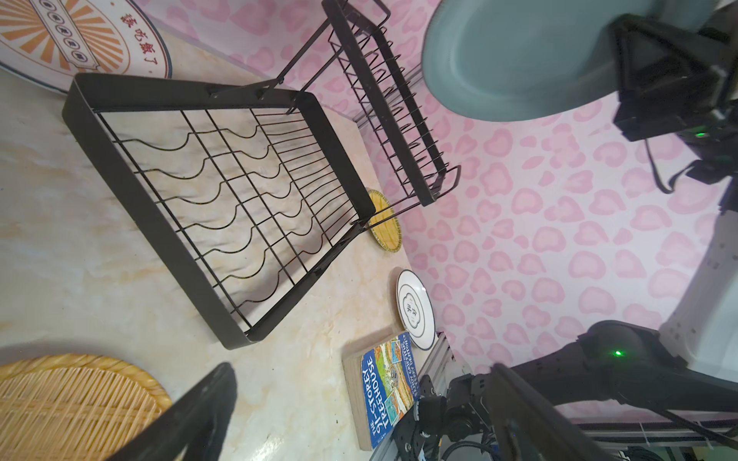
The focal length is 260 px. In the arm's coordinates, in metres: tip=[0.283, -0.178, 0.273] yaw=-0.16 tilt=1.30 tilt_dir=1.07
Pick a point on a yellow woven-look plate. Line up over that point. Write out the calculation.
Yellow woven-look plate: pixel (78, 404)
Going straight down, the gripper lands at: (128, 422)
Offset right in the picture ~ -0.038 m
Offset up in the picture ~ 0.009 m
Picture right, in the arm's axes = (cos(yaw), sin(yaw)) = (cos(-0.16), sin(-0.16)) = (0.987, -0.159)
Picture up, in the arm's axes = (-sin(yaw), cos(yaw)) = (0.159, 0.987)
Move = offset right * picture right + offset up * picture up = -0.038 * (0.987, -0.159) + 0.009 * (0.159, 0.987) = (-0.036, 0.015) m
Goal = tip + move = (0.283, -0.178) + (-0.036, 0.015) = (0.247, -0.163) m
Distance to move = sqrt((-0.036)**2 + 0.015**2) = 0.039 m
Already lined up (within 0.02 m)? 0.039 >= 0.02, so no
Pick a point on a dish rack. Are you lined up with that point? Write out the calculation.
Dish rack: pixel (224, 165)
Going straight down, the gripper lands at: (128, 422)
Offset right in the picture ~ -0.019 m (measured in the arm's xy plane; from this camera angle, the point appears right of the landing spot)
Offset up in the picture ~ 0.284 m
Picture right, in the arm's axes = (cos(yaw), sin(yaw)) = (cos(-0.16), sin(-0.16)) = (0.987, -0.159)
Picture up, in the arm's axes = (-sin(yaw), cos(yaw)) = (0.159, 0.987)
Move = offset right * picture right + offset up * picture up = -0.019 * (0.987, -0.159) + 0.284 * (0.159, 0.987) = (0.026, 0.283) m
Goal = tip + move = (0.283, -0.178) + (0.026, 0.283) = (0.309, 0.105) m
Distance to move = sqrt(0.026**2 + 0.283**2) = 0.284 m
Lined up (within 0.02 m)? 0.284 >= 0.02, so no
